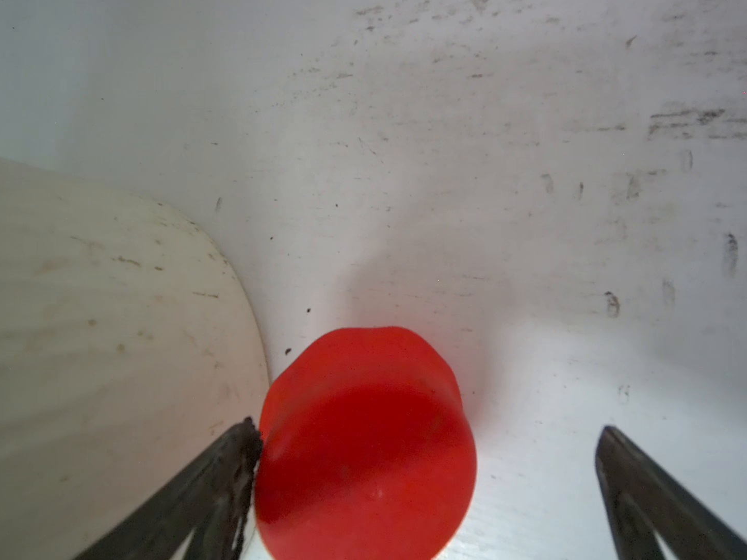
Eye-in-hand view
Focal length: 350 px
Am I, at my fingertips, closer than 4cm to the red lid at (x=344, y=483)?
Yes

